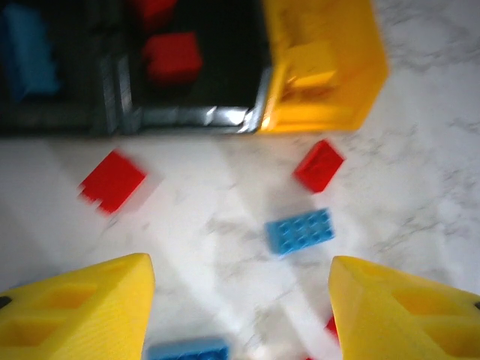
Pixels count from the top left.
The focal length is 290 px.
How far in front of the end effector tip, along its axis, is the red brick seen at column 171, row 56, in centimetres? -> 19.6 cm.
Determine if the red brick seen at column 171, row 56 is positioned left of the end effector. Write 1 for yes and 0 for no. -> 1
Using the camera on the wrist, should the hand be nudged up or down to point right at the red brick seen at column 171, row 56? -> Up.
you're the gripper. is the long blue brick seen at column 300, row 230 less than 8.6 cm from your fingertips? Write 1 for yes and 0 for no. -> 0
